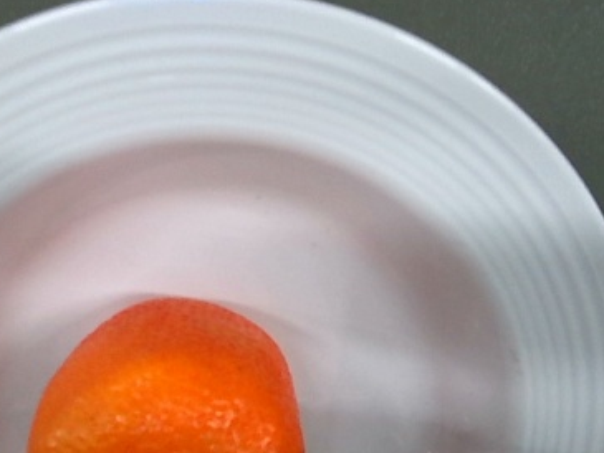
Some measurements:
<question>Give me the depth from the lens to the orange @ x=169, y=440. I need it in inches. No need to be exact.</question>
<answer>~5 in.</answer>
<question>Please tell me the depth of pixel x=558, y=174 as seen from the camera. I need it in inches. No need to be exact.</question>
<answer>~6 in.</answer>
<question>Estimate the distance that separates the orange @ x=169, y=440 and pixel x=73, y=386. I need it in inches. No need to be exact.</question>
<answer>~1 in.</answer>
